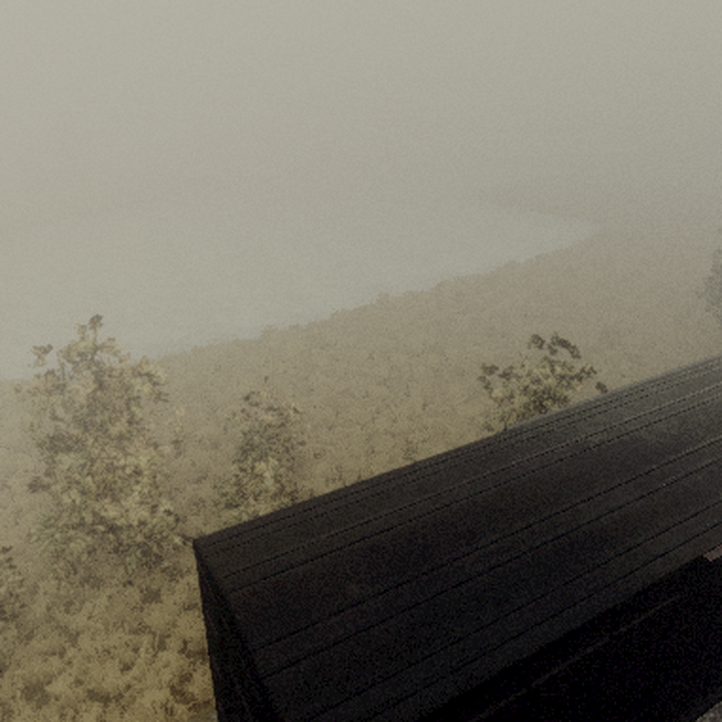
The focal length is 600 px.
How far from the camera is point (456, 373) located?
24675 mm

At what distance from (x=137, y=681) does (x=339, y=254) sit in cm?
3489

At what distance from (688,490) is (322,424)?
13532 millimetres

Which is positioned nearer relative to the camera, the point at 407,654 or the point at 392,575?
the point at 407,654

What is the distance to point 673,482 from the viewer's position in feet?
29.0

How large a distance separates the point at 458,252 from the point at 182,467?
100 ft

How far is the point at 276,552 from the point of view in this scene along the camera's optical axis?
7.50 metres

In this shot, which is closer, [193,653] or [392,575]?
[392,575]

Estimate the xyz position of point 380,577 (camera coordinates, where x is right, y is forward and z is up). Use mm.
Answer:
(226, 7111, -2486)

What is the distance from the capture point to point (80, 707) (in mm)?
11835

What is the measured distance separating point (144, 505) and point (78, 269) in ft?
102

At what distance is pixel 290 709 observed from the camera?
5786mm

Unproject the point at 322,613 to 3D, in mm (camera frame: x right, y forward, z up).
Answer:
(-422, 6653, -2710)

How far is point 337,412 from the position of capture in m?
22.0

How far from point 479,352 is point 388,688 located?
21.1 metres

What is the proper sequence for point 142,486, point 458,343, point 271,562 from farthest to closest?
point 458,343, point 142,486, point 271,562

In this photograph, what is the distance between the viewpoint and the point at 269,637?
634cm

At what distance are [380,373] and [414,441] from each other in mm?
4743

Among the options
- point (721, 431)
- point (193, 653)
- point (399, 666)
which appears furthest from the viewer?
point (193, 653)
